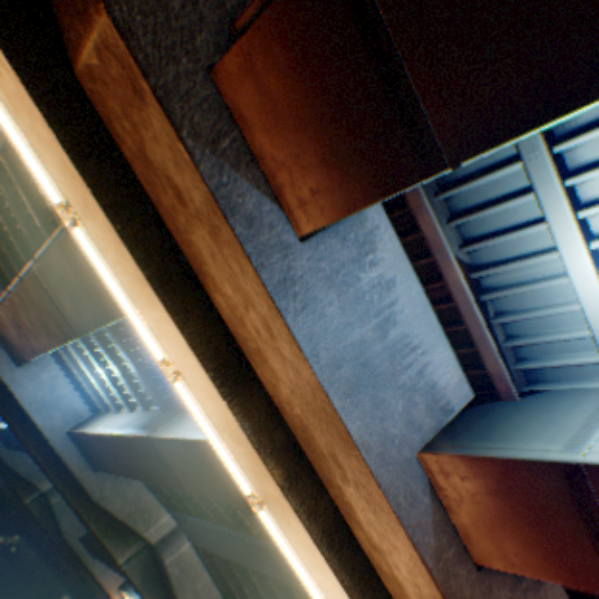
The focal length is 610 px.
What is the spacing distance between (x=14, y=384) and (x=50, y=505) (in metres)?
28.9

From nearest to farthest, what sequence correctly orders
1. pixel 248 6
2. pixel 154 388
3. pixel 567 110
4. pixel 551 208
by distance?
pixel 567 110
pixel 551 208
pixel 248 6
pixel 154 388

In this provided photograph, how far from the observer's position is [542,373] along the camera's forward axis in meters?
8.10

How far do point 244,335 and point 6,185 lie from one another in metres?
15.2

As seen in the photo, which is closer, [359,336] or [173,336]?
[359,336]

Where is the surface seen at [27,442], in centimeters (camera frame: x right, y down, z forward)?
(-1163, 636, 2710)

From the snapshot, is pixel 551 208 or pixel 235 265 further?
pixel 235 265

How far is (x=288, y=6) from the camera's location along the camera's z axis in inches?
247

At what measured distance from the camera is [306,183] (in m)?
7.30

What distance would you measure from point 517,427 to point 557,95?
4.29 m

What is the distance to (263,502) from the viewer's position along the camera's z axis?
369 inches

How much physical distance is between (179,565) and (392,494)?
23.4 meters

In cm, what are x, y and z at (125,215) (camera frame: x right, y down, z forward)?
(-214, -98, 820)

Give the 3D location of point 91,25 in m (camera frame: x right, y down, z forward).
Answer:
(-2.22, -2.89, 7.45)

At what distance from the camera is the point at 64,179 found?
27.8 ft

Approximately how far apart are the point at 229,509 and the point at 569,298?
58.8 feet

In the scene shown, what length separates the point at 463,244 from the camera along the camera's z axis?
8.04 metres

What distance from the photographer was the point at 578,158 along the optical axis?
644 cm

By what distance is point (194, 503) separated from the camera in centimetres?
2521

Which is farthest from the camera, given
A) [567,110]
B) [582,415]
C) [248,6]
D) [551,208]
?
[248,6]

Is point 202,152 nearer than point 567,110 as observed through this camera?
No

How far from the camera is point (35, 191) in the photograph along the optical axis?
19260 millimetres

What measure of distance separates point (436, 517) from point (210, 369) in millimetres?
3773
